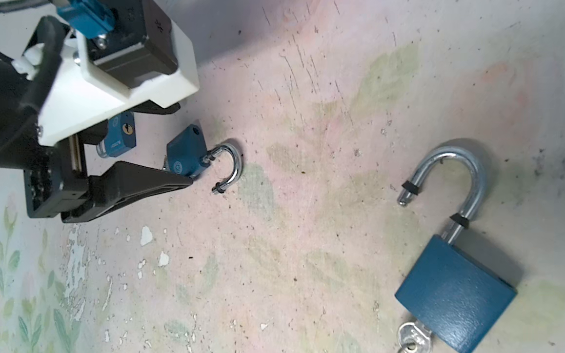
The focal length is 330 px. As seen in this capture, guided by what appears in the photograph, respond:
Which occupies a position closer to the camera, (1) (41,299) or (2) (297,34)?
(2) (297,34)

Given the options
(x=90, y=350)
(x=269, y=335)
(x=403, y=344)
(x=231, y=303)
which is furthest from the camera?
(x=90, y=350)

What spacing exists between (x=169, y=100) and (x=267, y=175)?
0.283 ft

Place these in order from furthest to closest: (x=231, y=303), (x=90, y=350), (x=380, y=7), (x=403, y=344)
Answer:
(x=90, y=350), (x=231, y=303), (x=380, y=7), (x=403, y=344)

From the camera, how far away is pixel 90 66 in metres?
0.16

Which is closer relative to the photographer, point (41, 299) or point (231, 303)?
point (231, 303)

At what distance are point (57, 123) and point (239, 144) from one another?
0.12 meters

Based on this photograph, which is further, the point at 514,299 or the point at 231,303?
the point at 231,303

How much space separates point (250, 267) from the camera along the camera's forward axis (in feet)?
0.83

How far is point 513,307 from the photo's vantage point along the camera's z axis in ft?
0.48

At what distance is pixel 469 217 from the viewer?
157mm

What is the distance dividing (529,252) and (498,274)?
1.7cm

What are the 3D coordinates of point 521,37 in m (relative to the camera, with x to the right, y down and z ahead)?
(0.119, -0.064, 0.160)

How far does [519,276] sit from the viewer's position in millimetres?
147

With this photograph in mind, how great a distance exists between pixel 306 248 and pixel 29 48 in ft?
0.60

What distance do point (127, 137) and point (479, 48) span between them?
1.047 feet

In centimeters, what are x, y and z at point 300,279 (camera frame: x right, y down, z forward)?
(1.4, 6.8, 22.3)

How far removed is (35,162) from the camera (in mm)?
208

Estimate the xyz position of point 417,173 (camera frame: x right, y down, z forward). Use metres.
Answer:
(0.076, -0.001, 0.177)

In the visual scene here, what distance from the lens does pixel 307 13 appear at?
0.24 meters

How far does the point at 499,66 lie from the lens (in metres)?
0.16

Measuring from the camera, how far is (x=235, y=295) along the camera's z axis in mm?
258

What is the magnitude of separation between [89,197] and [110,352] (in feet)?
0.75
